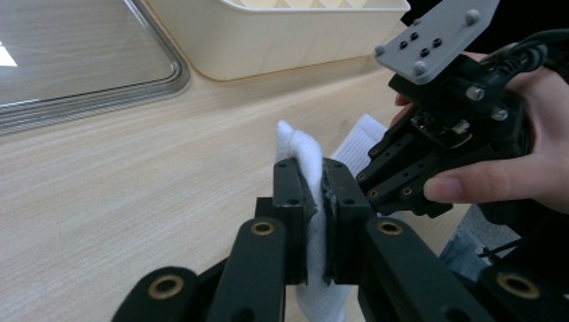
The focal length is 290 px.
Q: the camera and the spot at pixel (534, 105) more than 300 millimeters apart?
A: no
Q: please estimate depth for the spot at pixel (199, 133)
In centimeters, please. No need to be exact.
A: Depth: 22 centimeters.
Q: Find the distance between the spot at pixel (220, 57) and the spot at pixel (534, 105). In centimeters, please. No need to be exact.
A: Around 21 centimeters, point to point.
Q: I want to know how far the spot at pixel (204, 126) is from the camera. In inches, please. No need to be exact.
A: Depth: 9 inches.
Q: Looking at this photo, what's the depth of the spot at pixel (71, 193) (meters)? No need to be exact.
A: It's 0.16 meters away.
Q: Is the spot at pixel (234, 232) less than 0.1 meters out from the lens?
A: no
